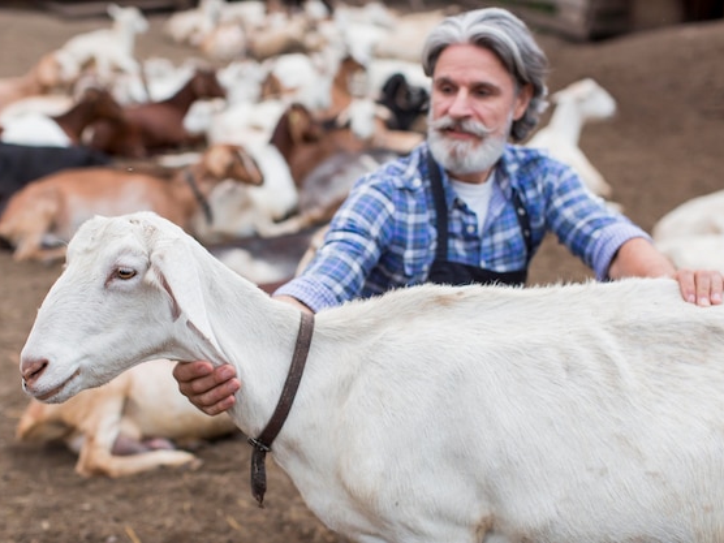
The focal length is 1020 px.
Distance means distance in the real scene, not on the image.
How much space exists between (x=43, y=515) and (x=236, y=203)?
3.88 metres

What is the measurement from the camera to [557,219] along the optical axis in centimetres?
323

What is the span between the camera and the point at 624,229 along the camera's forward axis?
10.2 ft

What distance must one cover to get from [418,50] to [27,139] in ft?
22.8

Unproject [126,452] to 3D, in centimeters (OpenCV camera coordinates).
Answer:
(-97, 75, 423)

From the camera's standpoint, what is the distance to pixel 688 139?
944 cm

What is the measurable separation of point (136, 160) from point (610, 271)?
7013 mm

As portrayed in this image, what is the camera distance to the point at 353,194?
3115mm

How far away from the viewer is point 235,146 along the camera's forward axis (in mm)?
7254

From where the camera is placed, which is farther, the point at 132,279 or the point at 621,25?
the point at 621,25

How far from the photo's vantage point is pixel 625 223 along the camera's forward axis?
317cm

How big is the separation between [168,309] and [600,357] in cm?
100

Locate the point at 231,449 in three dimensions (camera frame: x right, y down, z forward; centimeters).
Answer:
(-56, 77, 439)

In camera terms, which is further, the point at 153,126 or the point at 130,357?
the point at 153,126

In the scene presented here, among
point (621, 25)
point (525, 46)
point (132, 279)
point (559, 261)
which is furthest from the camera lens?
point (621, 25)

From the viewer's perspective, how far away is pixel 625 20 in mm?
14344

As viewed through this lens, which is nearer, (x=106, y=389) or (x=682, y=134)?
(x=106, y=389)

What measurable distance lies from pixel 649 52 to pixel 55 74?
22.8ft

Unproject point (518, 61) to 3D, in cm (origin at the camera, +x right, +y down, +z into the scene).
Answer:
(48, -64, 310)

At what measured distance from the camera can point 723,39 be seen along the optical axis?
38.6ft

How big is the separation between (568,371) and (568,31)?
42.5ft

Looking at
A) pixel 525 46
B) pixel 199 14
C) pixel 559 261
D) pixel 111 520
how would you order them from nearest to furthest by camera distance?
pixel 525 46 → pixel 111 520 → pixel 559 261 → pixel 199 14

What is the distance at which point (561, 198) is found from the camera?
127 inches
